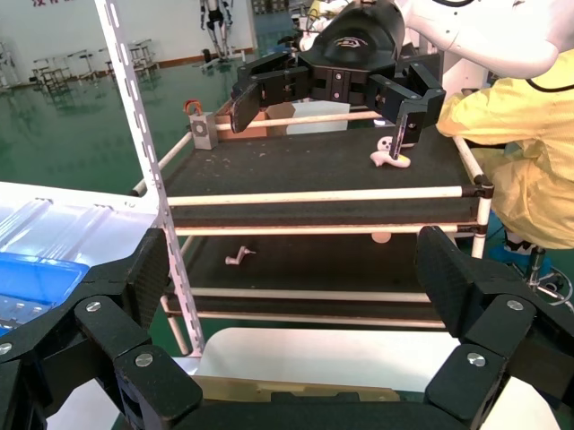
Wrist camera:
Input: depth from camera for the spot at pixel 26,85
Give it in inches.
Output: 222.0in.
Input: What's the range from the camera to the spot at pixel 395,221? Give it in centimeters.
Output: 109.8cm.
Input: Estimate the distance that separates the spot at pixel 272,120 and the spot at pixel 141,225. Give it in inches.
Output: 46.2in.
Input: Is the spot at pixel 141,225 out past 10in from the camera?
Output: Yes.
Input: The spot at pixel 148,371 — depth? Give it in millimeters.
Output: 80mm.
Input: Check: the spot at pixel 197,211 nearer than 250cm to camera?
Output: Yes.
